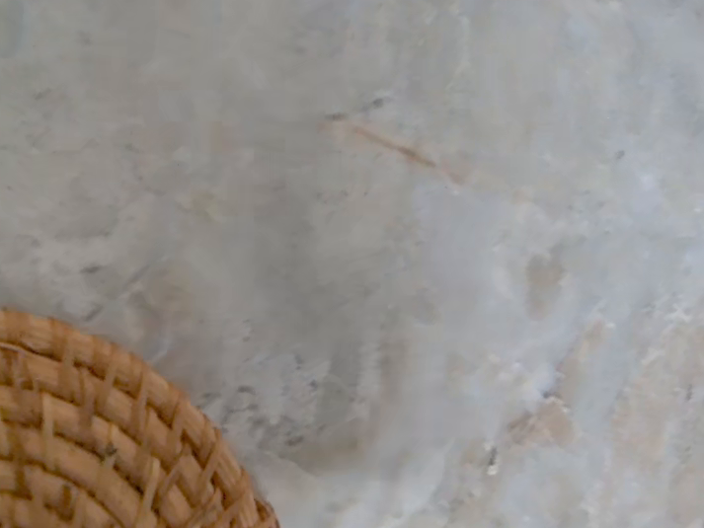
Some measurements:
By what amount is the spot at pixel x=528, y=356 deeper than the spot at pixel x=238, y=58, in inches?
Answer: 1.1 inches.
Is the spot at pixel x=256, y=508 farther from the camera than the spot at pixel x=701, y=469, or is it the other way around?
Answer: The spot at pixel x=701, y=469.
Report the depth value at the spot at pixel x=518, y=189. Answer in inches.
Answer: 5.8 inches.
Depth reading at the spot at pixel x=426, y=239, in inches?
Answer: 5.3 inches.
i need the depth for the spot at pixel x=619, y=234
Answer in inches.
Answer: 6.3 inches.
